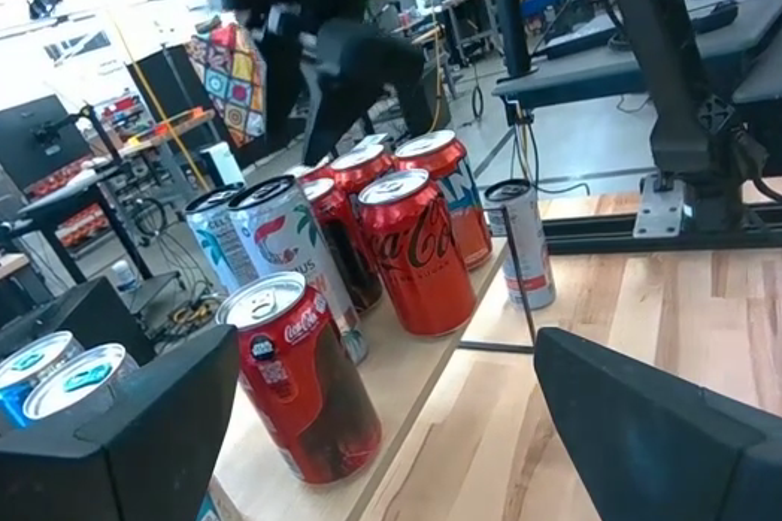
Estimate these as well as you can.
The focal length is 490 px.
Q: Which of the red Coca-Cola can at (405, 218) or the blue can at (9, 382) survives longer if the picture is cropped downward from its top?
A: The blue can.
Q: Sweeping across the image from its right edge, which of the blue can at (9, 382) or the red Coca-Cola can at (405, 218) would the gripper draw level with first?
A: The red Coca-Cola can.
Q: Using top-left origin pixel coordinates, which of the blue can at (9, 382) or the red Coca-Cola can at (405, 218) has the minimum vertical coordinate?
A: The red Coca-Cola can.
